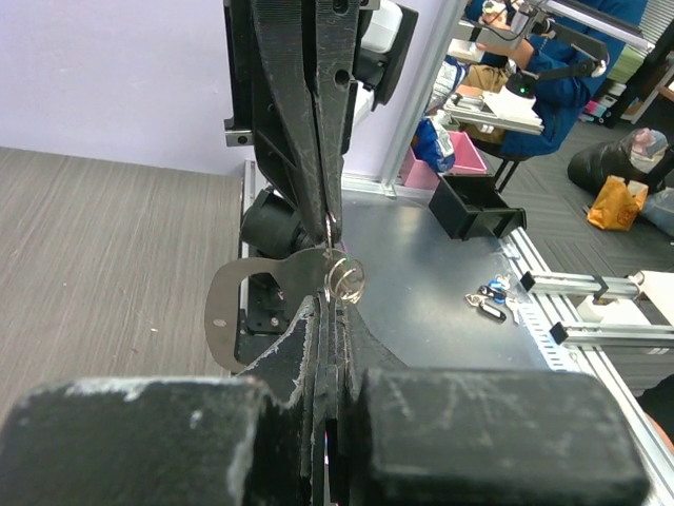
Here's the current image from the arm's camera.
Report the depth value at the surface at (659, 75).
roughly 377.1 centimeters

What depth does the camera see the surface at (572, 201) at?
roughly 289.4 centimeters

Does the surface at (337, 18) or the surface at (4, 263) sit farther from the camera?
the surface at (4, 263)

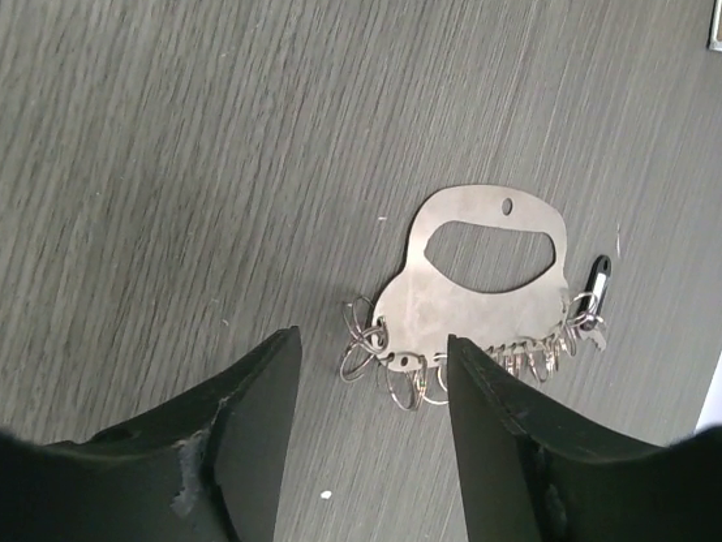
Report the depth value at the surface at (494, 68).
roughly 21.5 centimeters

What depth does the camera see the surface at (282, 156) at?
roughly 16.3 centimeters

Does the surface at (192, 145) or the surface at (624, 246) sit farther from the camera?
the surface at (624, 246)

